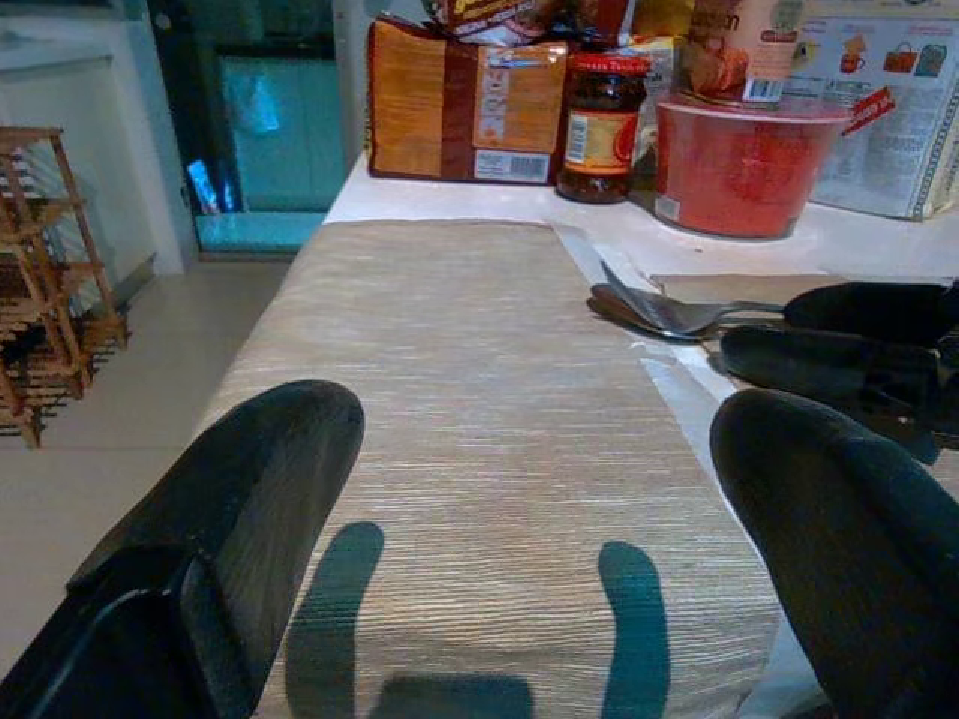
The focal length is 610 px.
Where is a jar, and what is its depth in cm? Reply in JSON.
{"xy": [607, 90], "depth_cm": 44.3}
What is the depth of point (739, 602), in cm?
16.1
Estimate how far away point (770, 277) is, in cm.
35.9
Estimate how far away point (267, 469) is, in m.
0.071
